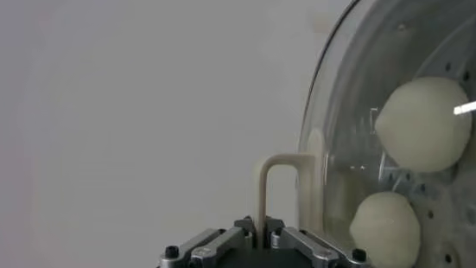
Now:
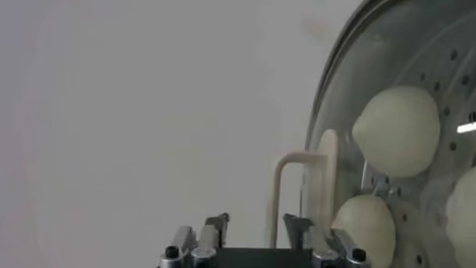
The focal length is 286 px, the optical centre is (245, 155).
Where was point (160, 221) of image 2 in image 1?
[162, 225]
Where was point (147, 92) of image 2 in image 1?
[145, 92]
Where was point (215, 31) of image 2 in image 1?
[214, 27]
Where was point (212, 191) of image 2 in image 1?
[216, 192]
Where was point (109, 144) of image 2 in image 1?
[107, 147]
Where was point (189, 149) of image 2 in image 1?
[191, 150]
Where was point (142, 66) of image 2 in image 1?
[139, 64]
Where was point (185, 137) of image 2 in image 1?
[186, 137]
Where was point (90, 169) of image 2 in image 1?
[88, 172]
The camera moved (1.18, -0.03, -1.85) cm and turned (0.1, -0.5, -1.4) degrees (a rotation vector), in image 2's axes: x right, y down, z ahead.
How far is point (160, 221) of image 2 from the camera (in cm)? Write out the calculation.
Match in image 1: (162, 225)
Lens distortion: small
With the camera's turn undone = (162, 225) rotated by (-0.1, 0.5, 1.4) degrees = (163, 223)
Parallax in x = 163 − 160 = 3 px, too small to triangulate
Estimated depth ≈ 52.7 cm
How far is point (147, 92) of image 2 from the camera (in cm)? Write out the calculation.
Match in image 1: (145, 92)
Lens distortion: small
With the camera's turn undone = (145, 92) rotated by (-0.1, 0.5, 1.4) degrees = (149, 90)
Parallax in x = 149 − 147 = 2 px, too small to triangulate
Estimated depth ≈ 56.5 cm
